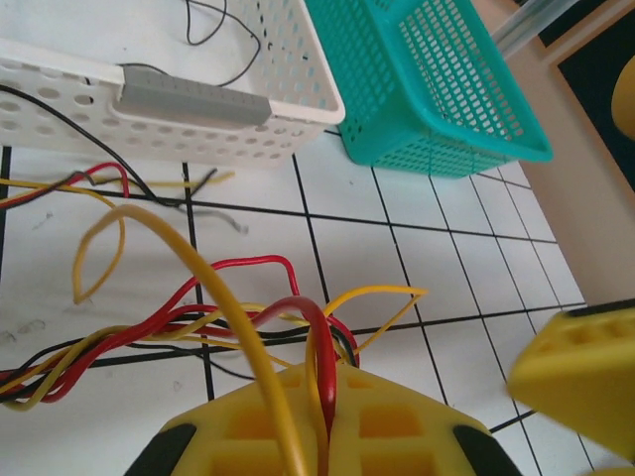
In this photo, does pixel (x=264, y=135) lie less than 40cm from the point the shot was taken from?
yep

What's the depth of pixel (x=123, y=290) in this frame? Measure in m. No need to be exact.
~0.22m

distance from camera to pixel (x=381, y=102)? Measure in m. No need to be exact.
~0.33m

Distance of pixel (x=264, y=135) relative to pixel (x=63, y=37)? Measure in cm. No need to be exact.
~15cm

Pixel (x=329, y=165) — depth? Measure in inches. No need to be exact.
~15in

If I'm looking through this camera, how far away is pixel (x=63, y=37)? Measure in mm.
~261mm

